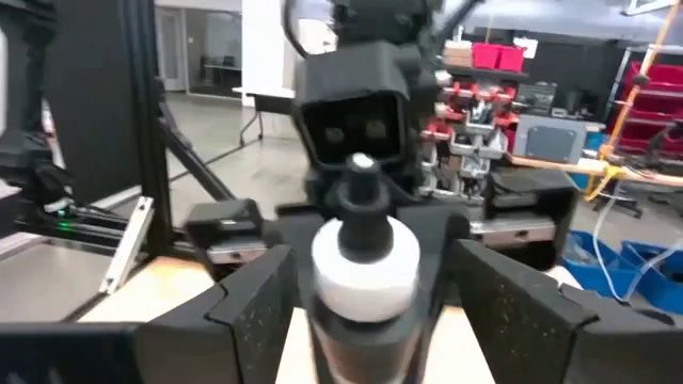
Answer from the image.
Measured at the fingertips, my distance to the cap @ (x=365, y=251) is 17 mm.
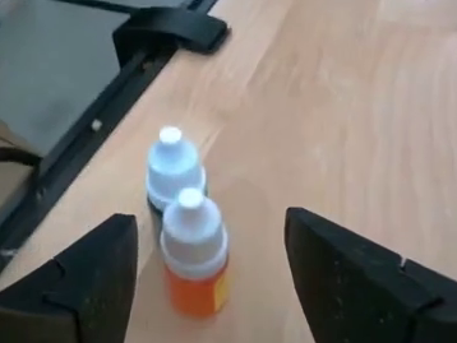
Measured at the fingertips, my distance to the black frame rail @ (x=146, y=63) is 131 mm.
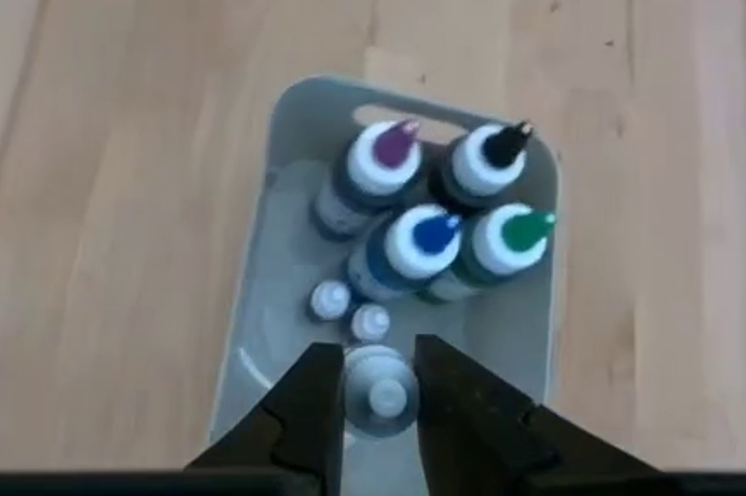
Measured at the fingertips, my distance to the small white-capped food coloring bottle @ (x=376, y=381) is 17 mm.
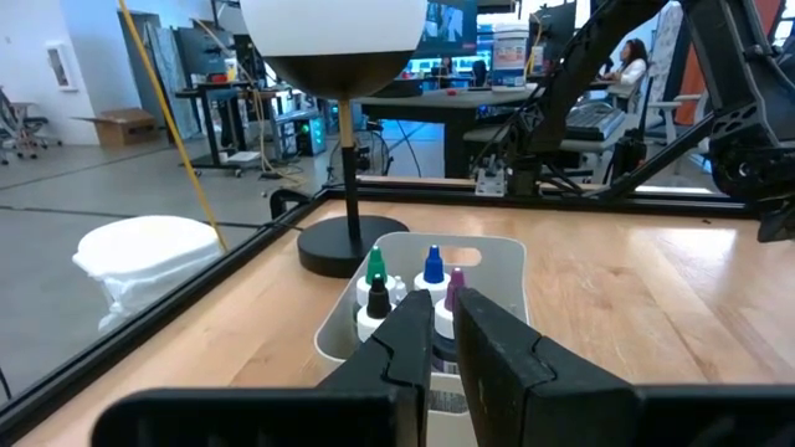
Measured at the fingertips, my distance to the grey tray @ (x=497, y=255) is 284 mm.
